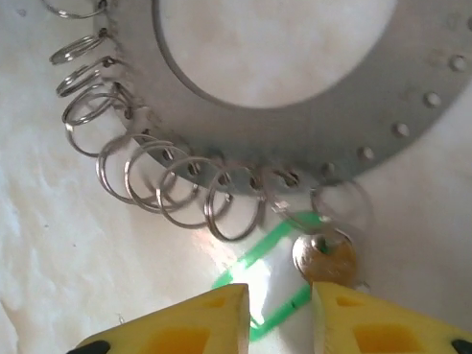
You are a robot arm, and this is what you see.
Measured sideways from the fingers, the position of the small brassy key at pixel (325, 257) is 1.3 cm to the right.
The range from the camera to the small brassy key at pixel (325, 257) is 11.0 cm.
